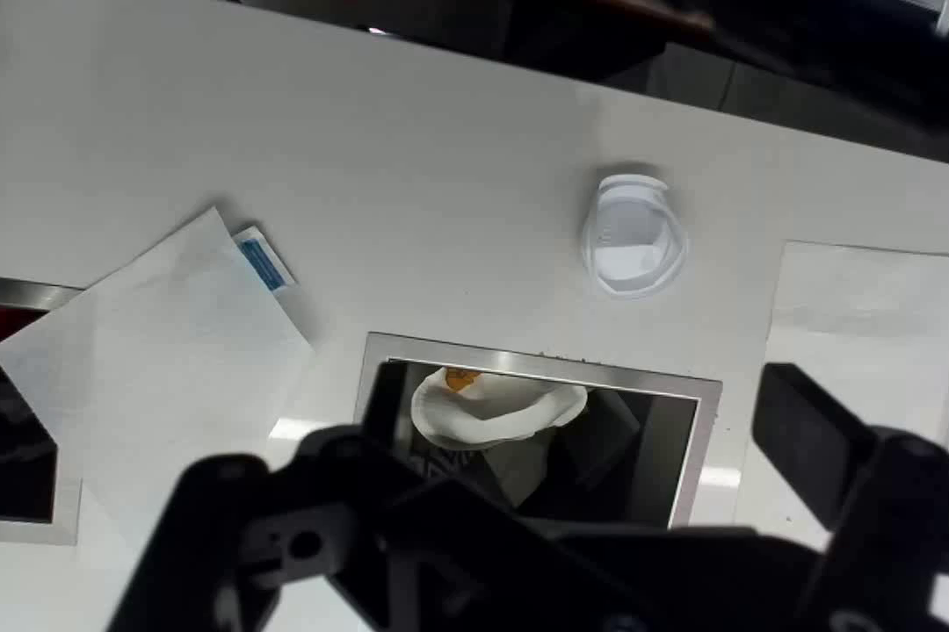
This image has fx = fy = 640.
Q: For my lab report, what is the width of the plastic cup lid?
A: roughly 3 in
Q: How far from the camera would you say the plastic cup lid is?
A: roughly 19 in
